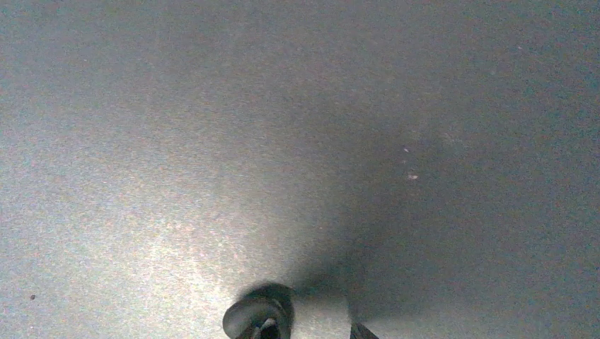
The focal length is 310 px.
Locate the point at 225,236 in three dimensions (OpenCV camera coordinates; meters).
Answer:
(-0.028, 0.026, 0.121)

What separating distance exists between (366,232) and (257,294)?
0.160 feet

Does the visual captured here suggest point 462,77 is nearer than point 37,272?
Yes

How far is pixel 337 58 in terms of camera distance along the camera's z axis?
11.3cm

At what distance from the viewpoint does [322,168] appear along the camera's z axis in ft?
0.38

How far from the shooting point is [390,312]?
0.11 m

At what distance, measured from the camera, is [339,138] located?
0.11 m

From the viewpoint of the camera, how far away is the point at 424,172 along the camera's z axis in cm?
11.0

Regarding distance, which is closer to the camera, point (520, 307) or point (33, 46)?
point (520, 307)

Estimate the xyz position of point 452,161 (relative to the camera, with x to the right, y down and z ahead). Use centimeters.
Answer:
(5.6, -0.3, 10.9)

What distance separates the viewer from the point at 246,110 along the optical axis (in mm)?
118

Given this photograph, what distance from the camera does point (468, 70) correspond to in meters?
0.11

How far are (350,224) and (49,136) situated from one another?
5.14 inches

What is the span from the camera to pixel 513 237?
107 mm

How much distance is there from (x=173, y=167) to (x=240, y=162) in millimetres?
28

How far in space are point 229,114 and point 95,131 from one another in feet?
0.19

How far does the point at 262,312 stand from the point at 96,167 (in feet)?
0.29

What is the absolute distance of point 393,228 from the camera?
0.11 meters

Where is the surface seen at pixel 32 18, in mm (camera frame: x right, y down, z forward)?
(-111, -64, 128)

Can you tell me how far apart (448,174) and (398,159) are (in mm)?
18
